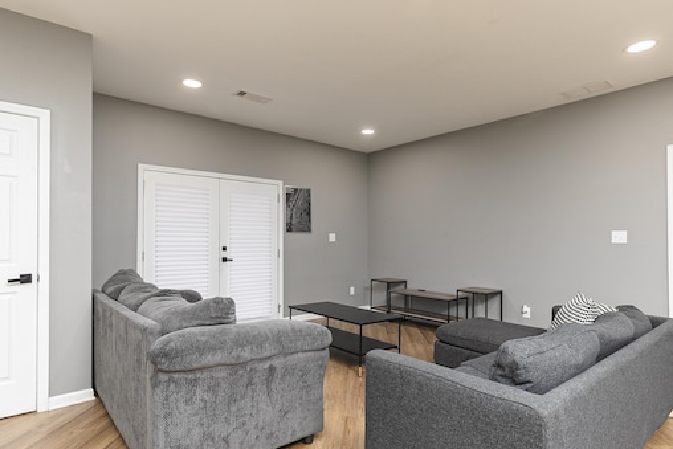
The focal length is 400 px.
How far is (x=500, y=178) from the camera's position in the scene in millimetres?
4894

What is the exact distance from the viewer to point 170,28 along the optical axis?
2805mm

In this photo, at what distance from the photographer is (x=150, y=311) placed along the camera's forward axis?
205cm

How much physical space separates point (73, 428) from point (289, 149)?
404 centimetres

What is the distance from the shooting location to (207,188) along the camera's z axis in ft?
15.5

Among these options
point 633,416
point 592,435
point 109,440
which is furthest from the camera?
point 109,440

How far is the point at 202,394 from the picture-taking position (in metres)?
1.77

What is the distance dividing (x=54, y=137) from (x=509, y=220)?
14.9ft

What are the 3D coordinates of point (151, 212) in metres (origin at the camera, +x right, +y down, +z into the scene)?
(-2.02, -0.13, 4.28)

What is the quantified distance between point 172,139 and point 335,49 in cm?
234

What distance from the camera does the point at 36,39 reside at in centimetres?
270

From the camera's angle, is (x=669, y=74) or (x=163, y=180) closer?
(x=669, y=74)

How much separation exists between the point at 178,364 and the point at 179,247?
303 cm

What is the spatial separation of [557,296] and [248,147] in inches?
159

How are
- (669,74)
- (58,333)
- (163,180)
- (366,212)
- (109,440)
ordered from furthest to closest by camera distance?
(366,212), (163,180), (669,74), (58,333), (109,440)

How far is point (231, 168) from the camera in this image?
493cm

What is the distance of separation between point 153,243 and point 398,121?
10.4ft

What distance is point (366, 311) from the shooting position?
3.97 meters

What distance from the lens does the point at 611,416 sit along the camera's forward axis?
1.47 m

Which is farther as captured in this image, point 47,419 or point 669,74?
point 669,74

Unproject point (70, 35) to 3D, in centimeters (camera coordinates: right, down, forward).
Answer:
(-190, -135, 283)

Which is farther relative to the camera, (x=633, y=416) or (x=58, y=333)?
(x=58, y=333)

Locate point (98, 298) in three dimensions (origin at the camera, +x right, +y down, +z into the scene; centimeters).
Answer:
(-168, 52, 275)
